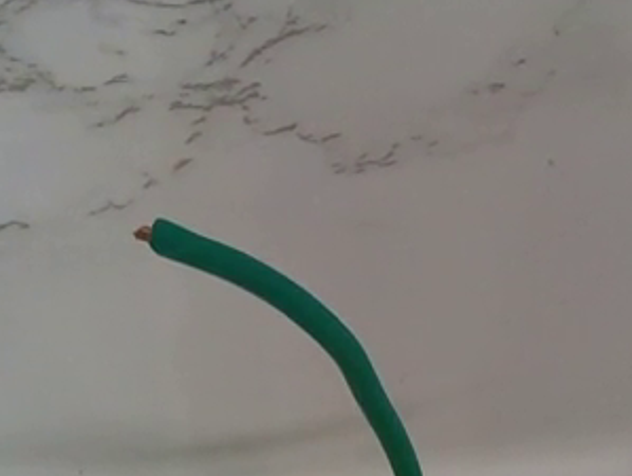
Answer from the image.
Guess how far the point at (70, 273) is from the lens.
about 141 millimeters

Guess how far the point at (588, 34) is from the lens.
about 138 millimeters

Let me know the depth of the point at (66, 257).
about 141 millimeters

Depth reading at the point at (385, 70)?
about 140 millimeters

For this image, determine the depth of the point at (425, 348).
about 138 millimeters

